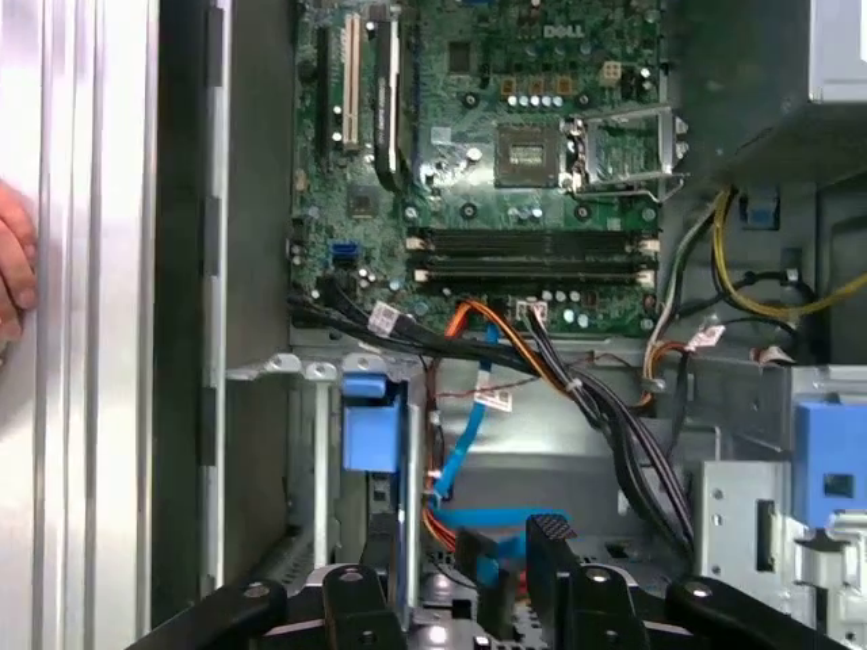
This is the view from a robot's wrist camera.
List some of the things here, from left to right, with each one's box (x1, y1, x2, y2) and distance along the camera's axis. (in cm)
black cable bundle: [287, 283, 534, 375], 31.4 cm
green motherboard: [290, 0, 664, 336], 35.9 cm
blue plastic latch: [341, 372, 404, 473], 22.3 cm
metal CPU socket: [494, 126, 559, 188], 35.8 cm
black cable bundle: [526, 310, 692, 562], 28.0 cm
black cable bundle: [667, 351, 691, 460], 28.6 cm
black cable bundle: [673, 253, 816, 320], 35.7 cm
yellow cable: [713, 188, 867, 320], 33.7 cm
blue plastic latch: [740, 187, 780, 230], 35.8 cm
blue plastic latch: [792, 402, 867, 527], 20.0 cm

